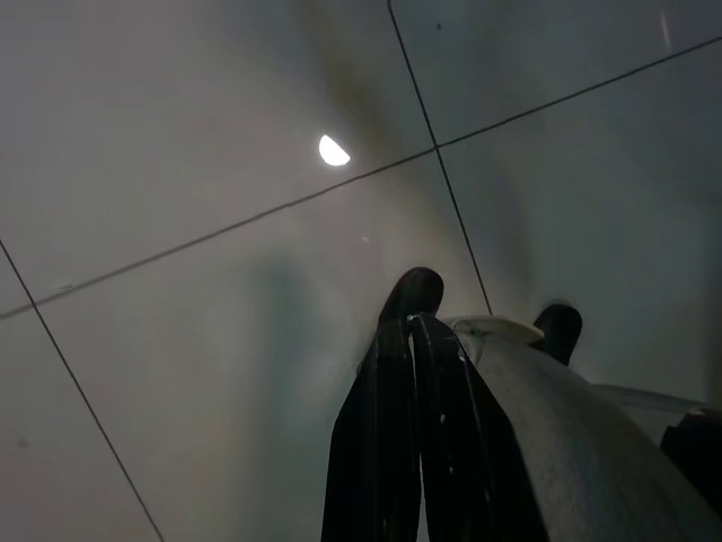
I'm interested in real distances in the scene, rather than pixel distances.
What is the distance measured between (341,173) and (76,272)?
376mm

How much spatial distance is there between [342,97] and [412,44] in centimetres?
12.5

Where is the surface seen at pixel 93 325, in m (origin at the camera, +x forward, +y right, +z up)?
(0.613, -0.364, -0.075)

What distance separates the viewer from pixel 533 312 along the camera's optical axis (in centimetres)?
70.1

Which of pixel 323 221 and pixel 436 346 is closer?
pixel 436 346

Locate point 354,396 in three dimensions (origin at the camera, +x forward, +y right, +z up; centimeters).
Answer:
(7.7, -0.2, -2.1)

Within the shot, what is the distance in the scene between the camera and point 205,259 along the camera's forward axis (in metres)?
0.618

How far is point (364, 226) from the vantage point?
64.8 cm

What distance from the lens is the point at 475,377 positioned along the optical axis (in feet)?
0.270

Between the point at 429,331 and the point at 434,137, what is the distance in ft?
1.971

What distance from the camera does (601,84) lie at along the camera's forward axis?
73.2 cm

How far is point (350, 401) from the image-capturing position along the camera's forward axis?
8.0cm

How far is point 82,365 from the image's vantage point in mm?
614

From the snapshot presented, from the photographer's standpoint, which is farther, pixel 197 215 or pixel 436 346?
pixel 197 215

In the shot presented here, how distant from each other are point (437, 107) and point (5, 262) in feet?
2.013

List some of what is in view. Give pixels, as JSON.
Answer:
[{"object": "tiled floor", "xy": [202, 169]}]

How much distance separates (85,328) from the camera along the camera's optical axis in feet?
2.006
